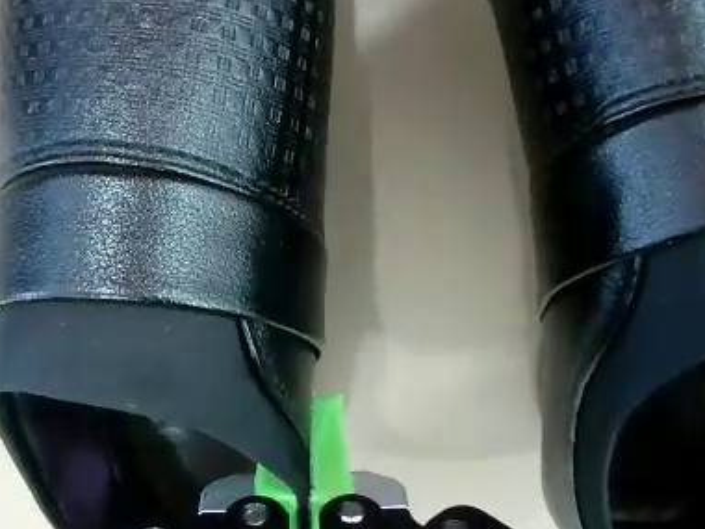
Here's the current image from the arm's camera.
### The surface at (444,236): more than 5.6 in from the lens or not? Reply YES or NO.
YES

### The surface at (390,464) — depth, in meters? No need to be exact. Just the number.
0.24

